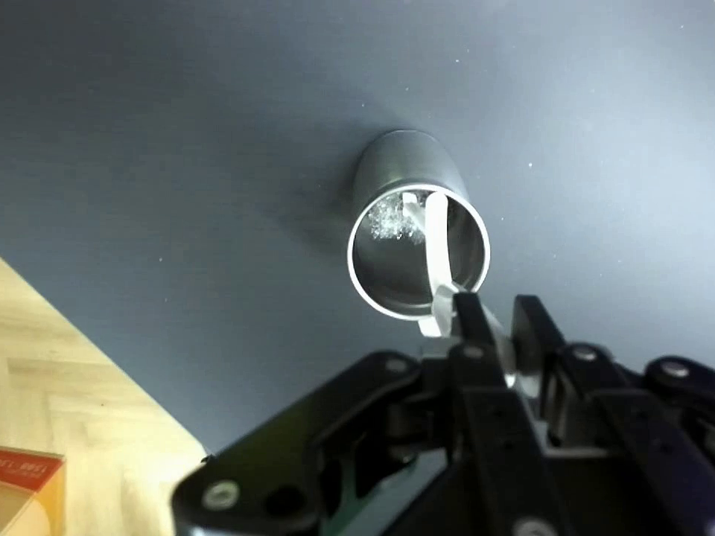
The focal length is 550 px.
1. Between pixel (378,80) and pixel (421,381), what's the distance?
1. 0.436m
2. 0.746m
1
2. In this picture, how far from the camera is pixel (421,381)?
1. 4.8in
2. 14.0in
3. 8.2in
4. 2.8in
1
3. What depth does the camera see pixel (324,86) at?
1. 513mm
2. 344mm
1
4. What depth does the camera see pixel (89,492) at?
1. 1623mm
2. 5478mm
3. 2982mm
1
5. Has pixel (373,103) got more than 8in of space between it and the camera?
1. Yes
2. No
1
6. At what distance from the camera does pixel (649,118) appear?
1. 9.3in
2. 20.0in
2
